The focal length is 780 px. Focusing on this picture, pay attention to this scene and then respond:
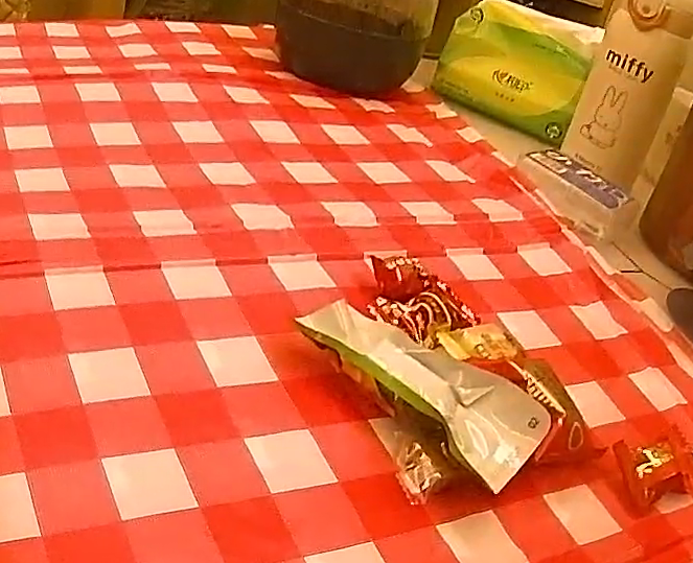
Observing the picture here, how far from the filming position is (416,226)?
0.465m

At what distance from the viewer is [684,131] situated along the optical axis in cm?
53.9

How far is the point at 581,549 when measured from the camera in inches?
11.36

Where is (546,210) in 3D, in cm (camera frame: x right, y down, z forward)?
(13.6, -5.1, 52.2)

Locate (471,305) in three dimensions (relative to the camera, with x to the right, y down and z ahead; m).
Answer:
(0.067, 0.012, 0.413)

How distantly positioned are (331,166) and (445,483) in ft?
0.897

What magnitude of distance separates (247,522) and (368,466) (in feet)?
0.193

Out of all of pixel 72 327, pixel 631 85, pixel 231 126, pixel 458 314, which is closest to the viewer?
pixel 72 327

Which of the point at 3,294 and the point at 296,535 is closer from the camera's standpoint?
the point at 296,535

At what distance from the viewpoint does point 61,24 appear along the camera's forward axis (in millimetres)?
637

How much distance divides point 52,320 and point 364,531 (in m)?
0.158

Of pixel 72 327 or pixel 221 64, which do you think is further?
pixel 221 64

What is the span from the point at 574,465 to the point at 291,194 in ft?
0.749

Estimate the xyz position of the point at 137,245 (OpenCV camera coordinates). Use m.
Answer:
(-0.102, -0.019, 0.375)

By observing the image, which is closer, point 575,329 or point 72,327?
point 72,327

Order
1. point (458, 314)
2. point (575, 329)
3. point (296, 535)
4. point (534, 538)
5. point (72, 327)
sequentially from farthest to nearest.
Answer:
1. point (575, 329)
2. point (458, 314)
3. point (72, 327)
4. point (534, 538)
5. point (296, 535)

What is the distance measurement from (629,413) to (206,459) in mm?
221

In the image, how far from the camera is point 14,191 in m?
0.392

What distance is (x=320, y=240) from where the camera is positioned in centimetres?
42.2

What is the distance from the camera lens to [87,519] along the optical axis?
0.239 metres

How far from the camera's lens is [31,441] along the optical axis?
259mm

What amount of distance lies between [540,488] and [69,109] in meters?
0.375

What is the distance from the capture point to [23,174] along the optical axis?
1.343ft
